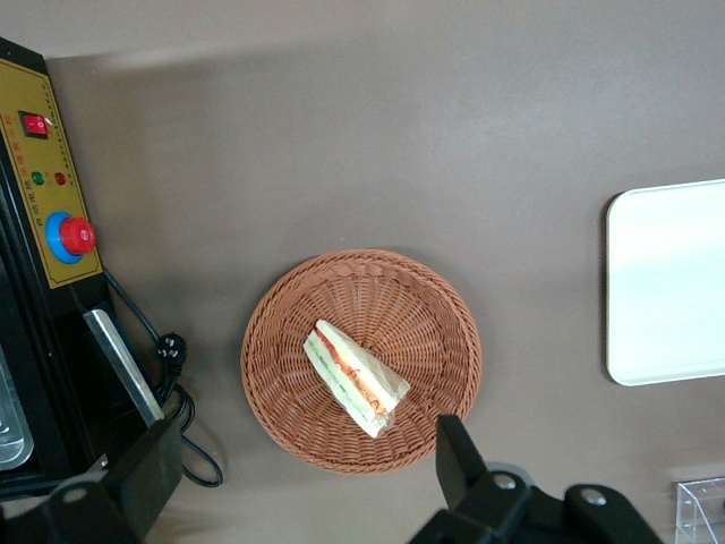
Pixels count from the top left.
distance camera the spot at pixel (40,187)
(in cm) 45.4 cm
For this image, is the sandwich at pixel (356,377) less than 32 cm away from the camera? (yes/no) no
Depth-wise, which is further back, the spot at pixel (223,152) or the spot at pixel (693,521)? the spot at pixel (693,521)
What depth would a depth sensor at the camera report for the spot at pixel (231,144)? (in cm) 52.8 cm
